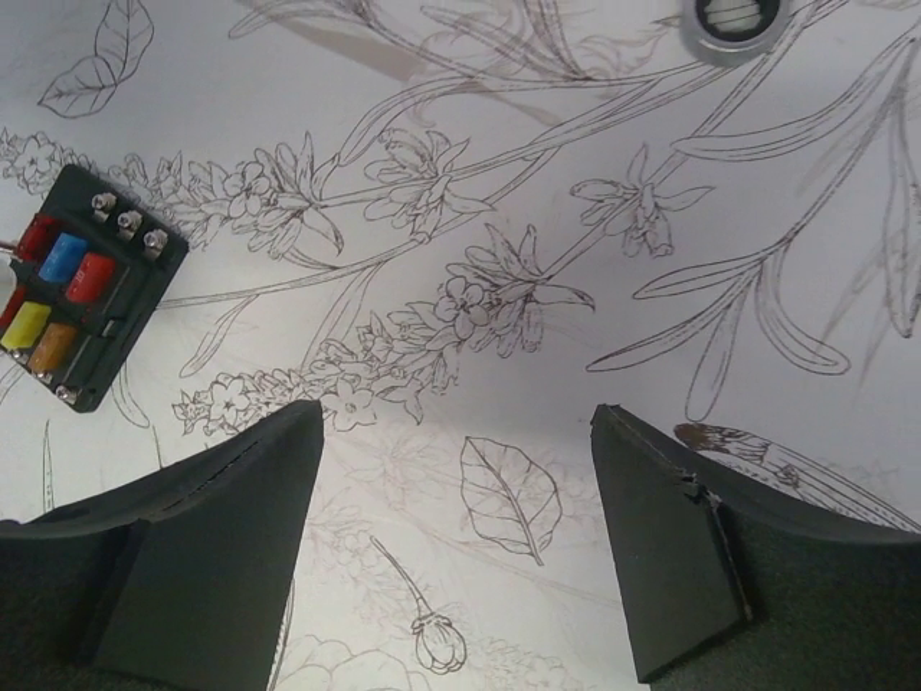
Straight-line range from the fingertips to the yellow fuse at x=30, y=320: 174 mm.
The fingertips would come level with the red fuse at x=94, y=274 after a forward move of 72 mm.
The side-to-side move that centers the gripper on the red fuse at x=94, y=274 is 132 mm left.
